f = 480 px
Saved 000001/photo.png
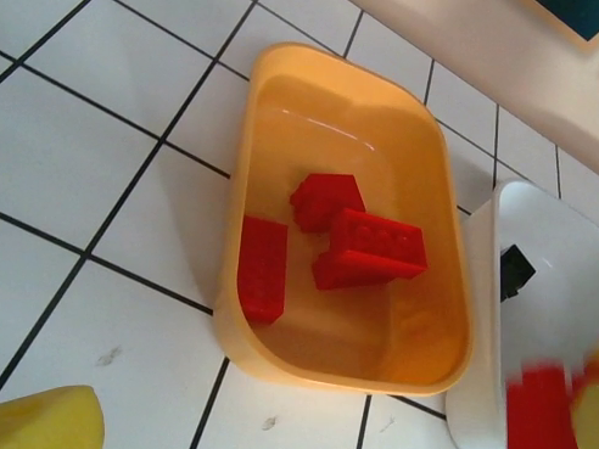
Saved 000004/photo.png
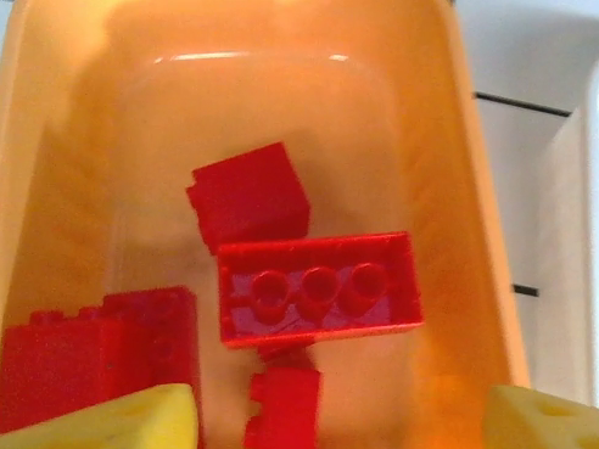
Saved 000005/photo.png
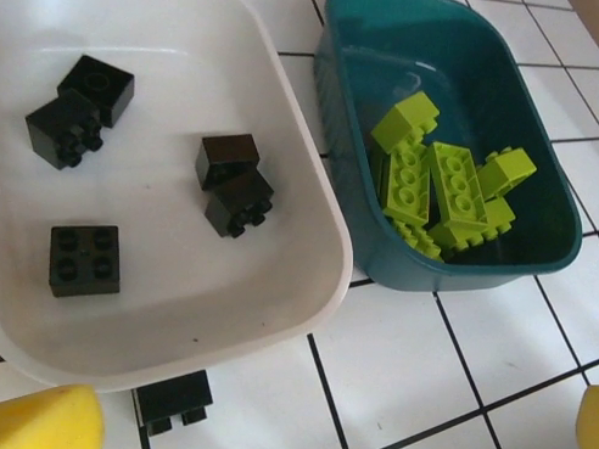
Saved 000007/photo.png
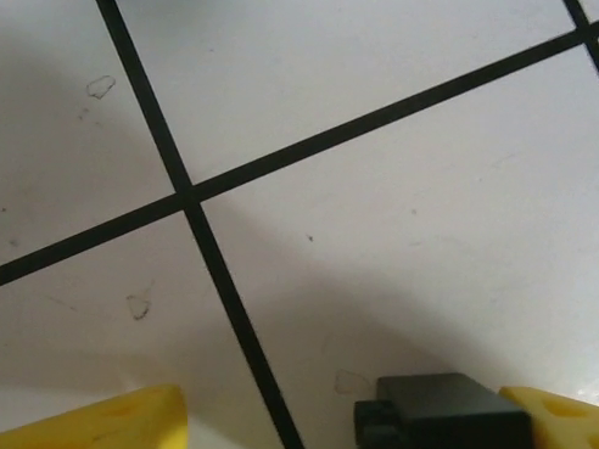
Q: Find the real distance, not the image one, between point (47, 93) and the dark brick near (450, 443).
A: Around 10.5 centimetres
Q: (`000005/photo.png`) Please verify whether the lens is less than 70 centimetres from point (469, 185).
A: Yes
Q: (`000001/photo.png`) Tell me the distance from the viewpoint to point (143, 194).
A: Around 31.8 centimetres
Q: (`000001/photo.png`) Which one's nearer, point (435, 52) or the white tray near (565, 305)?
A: The white tray near (565, 305)
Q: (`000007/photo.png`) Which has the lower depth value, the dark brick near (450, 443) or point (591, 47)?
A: The dark brick near (450, 443)
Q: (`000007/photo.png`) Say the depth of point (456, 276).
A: Around 10.3 centimetres
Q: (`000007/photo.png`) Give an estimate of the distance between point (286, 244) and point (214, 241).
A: Around 1.5 centimetres
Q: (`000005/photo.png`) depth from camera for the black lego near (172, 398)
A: Around 21.9 centimetres
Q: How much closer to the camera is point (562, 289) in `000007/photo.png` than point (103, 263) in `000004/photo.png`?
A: 10.7 centimetres
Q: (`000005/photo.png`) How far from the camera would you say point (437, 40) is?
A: Around 41.5 centimetres
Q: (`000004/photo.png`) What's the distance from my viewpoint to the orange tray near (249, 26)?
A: Around 23.2 centimetres
